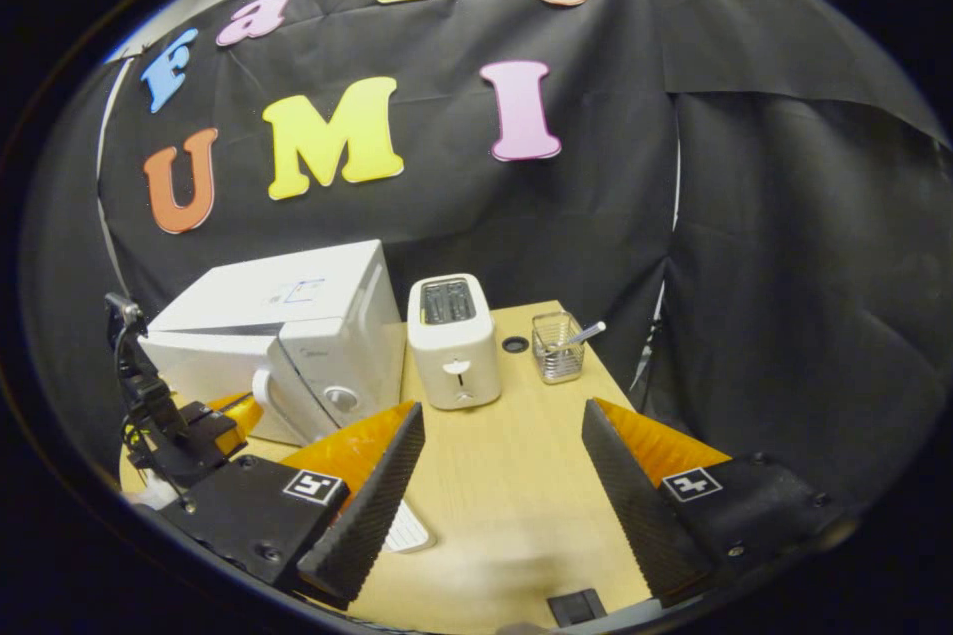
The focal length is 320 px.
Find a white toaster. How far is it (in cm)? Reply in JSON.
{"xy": [449, 313], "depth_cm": 49.4}
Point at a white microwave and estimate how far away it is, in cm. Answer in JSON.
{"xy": [284, 331], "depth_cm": 31.0}
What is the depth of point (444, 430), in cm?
45.7
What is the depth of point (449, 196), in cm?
76.4
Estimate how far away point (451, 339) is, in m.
0.434
